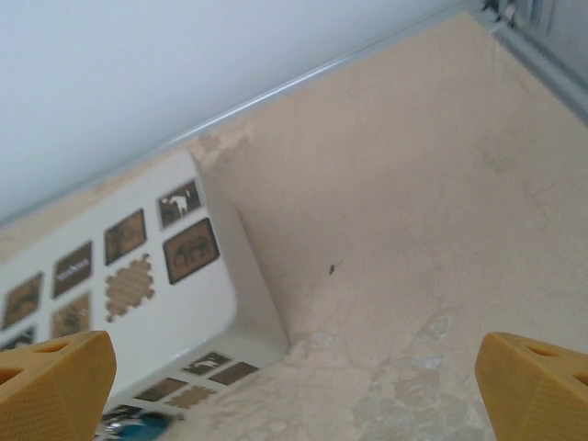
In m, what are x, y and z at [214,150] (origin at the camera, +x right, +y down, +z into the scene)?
(-0.094, -0.083, 0.440)

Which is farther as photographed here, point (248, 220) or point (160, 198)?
point (248, 220)

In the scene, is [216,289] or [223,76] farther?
[223,76]

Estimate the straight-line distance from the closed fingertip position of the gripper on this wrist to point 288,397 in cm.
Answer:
18.3

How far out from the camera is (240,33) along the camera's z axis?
0.471 metres

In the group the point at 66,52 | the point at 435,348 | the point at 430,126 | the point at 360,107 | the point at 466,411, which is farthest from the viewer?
the point at 66,52

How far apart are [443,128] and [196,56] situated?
13.36 inches

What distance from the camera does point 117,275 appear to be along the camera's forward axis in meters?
0.260

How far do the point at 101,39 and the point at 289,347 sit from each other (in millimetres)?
438

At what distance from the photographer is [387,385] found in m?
0.231

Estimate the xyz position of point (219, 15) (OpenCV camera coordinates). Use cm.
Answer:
(-9.1, -25.4, 45.0)

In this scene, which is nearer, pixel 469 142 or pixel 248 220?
pixel 469 142

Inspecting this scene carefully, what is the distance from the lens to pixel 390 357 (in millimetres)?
240

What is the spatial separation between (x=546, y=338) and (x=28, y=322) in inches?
14.00

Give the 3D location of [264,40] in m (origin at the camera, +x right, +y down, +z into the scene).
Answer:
(-0.037, -0.238, 0.483)

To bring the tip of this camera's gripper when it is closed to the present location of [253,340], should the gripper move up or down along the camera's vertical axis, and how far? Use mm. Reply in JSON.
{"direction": "down", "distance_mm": 44}

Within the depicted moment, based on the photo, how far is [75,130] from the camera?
543 millimetres

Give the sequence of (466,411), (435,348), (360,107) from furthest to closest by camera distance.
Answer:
1. (360,107)
2. (435,348)
3. (466,411)

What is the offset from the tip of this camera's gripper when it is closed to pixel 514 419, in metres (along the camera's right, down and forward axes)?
(0.049, 0.011, -0.015)

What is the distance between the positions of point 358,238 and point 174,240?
0.144 m

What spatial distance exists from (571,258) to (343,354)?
0.526 ft

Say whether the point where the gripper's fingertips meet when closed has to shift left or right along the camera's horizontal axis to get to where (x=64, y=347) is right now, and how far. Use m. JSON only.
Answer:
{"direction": "left", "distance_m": 0.052}

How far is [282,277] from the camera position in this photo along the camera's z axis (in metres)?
0.306

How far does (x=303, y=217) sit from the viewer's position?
331 mm

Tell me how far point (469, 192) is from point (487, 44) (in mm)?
179

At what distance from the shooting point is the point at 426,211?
11.28 inches

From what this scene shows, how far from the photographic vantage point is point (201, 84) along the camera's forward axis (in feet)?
1.695
